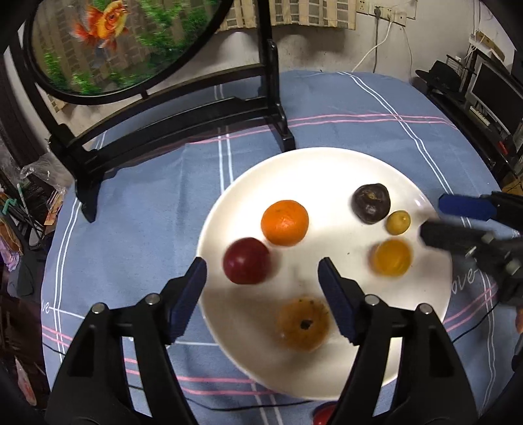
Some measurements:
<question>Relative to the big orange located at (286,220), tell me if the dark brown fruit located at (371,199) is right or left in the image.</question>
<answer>Right.</answer>
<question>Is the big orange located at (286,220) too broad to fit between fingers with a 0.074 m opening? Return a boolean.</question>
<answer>False</answer>
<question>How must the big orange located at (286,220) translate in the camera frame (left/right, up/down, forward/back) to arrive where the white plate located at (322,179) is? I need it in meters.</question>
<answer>Right by 0.049 m; up by 0.043 m; forward by 0.051 m.</answer>
